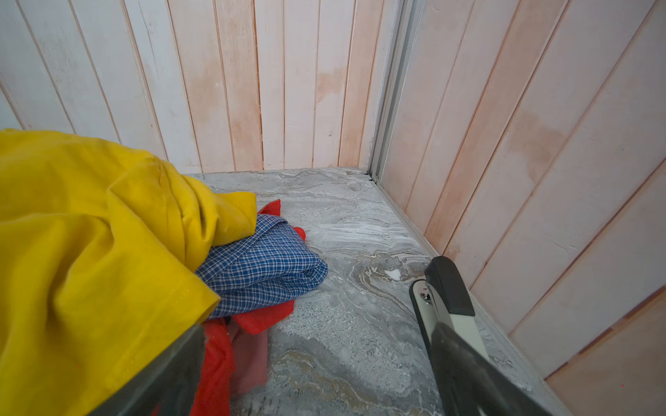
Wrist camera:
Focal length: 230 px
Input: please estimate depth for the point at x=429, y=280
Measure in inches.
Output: 10.2
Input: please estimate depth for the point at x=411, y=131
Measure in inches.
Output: 18.9
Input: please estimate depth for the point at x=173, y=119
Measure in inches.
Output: 18.5
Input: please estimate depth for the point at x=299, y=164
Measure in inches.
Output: 22.5
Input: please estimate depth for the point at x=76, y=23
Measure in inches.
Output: 14.7
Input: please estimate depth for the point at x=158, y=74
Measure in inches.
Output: 16.9
